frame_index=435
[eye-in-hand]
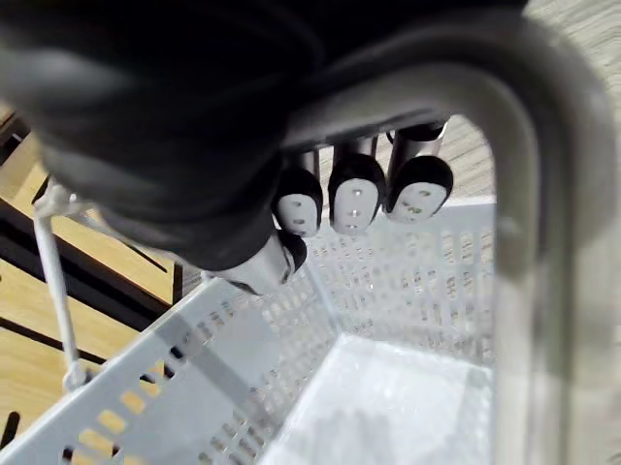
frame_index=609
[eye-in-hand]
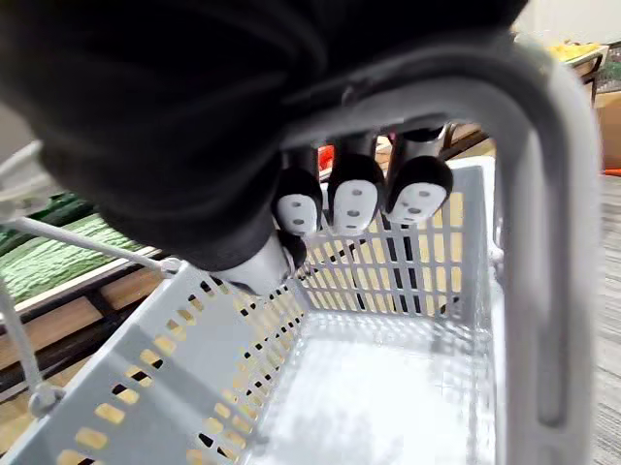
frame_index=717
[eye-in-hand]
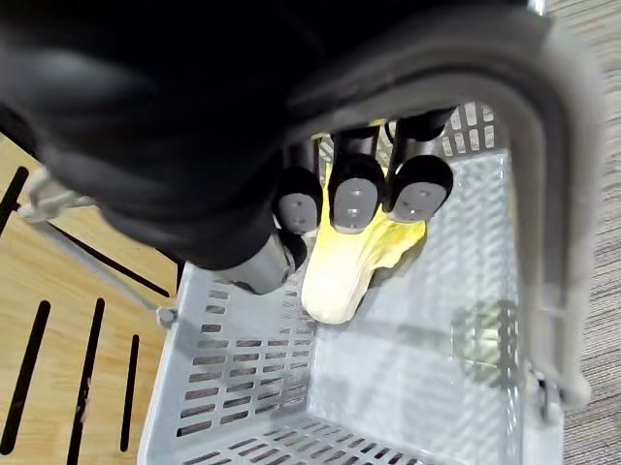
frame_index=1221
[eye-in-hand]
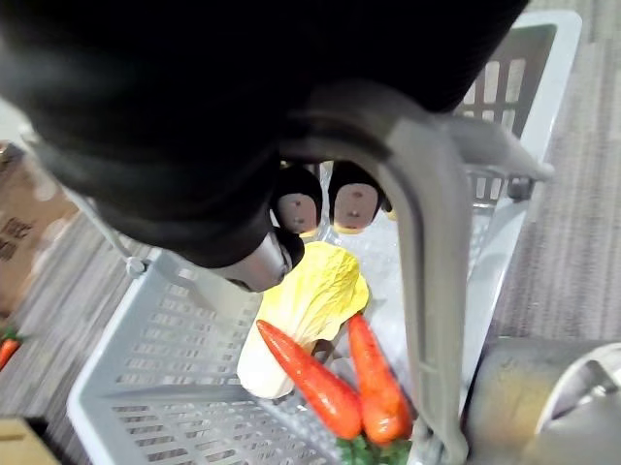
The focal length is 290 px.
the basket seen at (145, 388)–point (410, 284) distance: 31 centimeters
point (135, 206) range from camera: 6 centimeters
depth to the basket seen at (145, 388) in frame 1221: 29 centimeters
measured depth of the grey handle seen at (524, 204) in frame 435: 5 centimeters
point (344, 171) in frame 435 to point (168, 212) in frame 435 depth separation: 3 centimeters
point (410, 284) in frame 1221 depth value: 8 centimeters
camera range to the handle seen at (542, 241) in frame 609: 4 centimeters
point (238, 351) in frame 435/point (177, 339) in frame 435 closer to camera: point (177, 339) in frame 435
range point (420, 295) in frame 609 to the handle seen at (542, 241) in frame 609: 28 centimeters
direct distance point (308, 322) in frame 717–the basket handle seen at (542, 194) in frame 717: 32 centimeters
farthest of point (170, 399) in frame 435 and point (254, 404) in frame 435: point (254, 404) in frame 435
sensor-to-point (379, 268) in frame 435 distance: 29 centimeters
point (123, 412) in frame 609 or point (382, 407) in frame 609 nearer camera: point (123, 412) in frame 609
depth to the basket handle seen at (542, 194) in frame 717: 5 centimeters
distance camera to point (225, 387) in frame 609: 27 centimeters
